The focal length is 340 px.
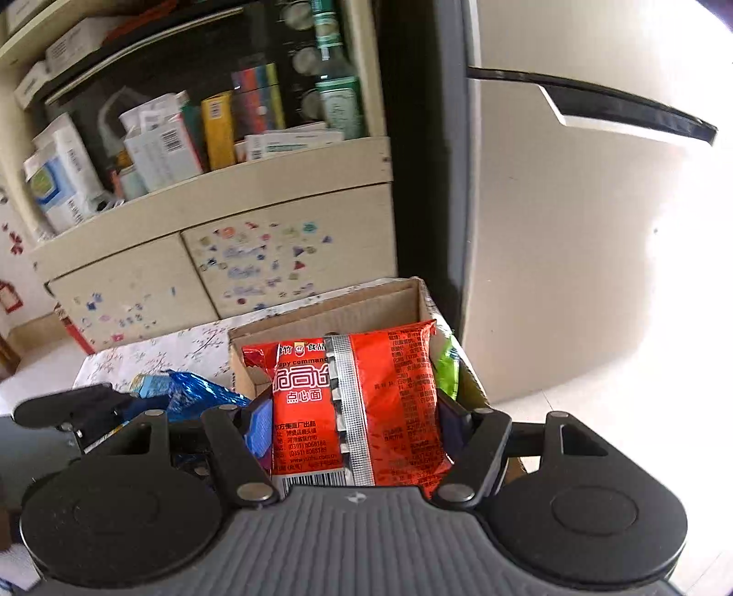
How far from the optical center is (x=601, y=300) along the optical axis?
0.459 m

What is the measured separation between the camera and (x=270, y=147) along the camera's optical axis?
1.154 feet

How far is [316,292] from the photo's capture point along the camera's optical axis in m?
0.480

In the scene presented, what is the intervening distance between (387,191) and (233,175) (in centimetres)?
18.6

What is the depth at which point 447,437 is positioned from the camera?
0.354 feet

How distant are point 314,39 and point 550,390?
29.16 inches

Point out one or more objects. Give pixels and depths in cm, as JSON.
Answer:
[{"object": "shelf", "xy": [229, 186], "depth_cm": 35.8}]

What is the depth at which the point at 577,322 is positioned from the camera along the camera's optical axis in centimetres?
48.1

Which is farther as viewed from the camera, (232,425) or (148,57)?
(148,57)

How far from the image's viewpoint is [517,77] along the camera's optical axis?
0.765 feet

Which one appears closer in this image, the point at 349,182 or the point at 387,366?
the point at 387,366

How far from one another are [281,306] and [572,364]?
55.1cm

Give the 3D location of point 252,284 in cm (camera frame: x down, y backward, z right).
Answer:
(-3.9, -45.0, -14.3)

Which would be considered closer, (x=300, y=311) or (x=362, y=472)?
(x=362, y=472)

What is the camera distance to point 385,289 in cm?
32.5

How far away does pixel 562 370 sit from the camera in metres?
0.573

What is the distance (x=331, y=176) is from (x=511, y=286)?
26.0cm

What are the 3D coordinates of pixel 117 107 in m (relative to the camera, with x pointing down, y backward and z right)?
(-0.294, -0.330, -0.343)
